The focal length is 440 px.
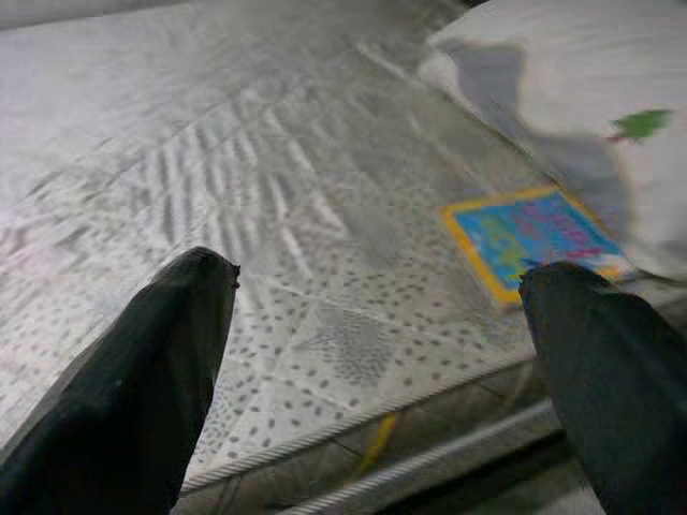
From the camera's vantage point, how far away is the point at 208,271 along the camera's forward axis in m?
0.085

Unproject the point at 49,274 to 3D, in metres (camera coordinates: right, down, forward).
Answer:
(-0.353, 0.026, 0.521)

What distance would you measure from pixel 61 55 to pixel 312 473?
3.570 feet

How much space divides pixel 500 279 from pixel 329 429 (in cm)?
24.4

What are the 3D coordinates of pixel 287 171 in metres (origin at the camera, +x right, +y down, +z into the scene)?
(-0.083, -0.120, 0.638)

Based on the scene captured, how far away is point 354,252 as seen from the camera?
51.6 centimetres

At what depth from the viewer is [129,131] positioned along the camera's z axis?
29.18 inches

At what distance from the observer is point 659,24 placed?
51.8 cm

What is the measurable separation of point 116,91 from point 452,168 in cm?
67.4

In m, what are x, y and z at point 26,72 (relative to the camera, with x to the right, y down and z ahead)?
(-0.685, -0.389, 0.939)

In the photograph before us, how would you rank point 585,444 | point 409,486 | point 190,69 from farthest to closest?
point 190,69, point 409,486, point 585,444

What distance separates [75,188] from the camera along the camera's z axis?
638 mm

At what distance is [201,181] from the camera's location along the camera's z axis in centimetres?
63.0

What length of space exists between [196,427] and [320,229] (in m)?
0.472

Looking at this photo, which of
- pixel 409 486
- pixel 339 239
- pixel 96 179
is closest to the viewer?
pixel 409 486

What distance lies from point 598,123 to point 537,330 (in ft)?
1.635

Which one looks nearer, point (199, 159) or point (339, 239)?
point (339, 239)

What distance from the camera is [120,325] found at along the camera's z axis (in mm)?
65

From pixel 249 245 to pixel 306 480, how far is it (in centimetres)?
27.4

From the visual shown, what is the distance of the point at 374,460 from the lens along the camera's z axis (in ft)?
1.277

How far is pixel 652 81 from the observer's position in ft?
1.567

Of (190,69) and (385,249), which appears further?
(190,69)
